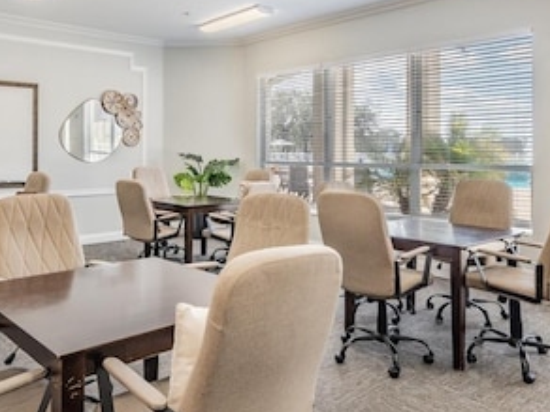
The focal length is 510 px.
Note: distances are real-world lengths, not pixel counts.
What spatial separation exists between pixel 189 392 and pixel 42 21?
5759mm

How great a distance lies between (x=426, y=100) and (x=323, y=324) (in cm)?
424

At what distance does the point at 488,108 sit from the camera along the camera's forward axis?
4.73 m

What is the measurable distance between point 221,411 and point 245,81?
238 inches

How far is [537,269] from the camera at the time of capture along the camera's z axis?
291 cm

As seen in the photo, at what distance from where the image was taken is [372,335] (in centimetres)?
318

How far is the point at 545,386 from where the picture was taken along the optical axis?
2.89 metres

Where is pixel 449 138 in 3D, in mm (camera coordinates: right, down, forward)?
(1660, -676, 5017)

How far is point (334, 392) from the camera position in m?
2.73

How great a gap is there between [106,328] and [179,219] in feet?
11.7

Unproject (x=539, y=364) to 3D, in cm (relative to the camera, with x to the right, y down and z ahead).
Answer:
(151, 90, 317)

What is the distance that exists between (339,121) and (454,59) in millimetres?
1486

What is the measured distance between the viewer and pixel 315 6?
5.35m

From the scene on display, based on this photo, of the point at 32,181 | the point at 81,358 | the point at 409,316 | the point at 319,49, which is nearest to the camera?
the point at 81,358

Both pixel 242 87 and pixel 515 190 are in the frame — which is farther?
pixel 242 87

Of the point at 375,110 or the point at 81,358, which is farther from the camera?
the point at 375,110

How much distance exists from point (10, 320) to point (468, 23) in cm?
454

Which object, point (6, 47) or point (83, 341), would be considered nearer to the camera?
point (83, 341)

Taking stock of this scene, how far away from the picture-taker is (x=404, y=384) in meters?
2.86

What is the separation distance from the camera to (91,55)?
6.23 meters

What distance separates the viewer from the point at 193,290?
199cm

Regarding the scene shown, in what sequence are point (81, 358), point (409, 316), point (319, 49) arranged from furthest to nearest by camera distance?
1. point (319, 49)
2. point (409, 316)
3. point (81, 358)

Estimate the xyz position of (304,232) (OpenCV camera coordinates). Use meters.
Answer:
(0.13, 0.12, 2.57)
